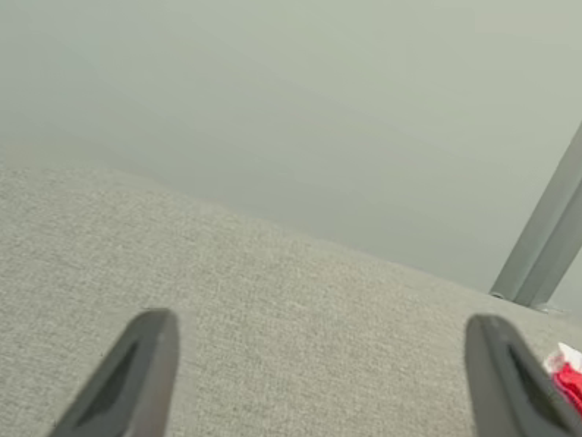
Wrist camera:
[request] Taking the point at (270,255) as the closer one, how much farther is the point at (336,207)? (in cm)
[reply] by 36.1 centimeters
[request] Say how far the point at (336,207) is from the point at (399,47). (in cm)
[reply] I'd say 18.0 centimeters.
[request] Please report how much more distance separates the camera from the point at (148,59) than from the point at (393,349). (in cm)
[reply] Roughly 37.2 centimeters.
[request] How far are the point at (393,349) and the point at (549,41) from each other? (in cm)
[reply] About 45.2 centimeters.
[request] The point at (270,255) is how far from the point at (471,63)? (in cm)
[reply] approx 38.6 centimeters
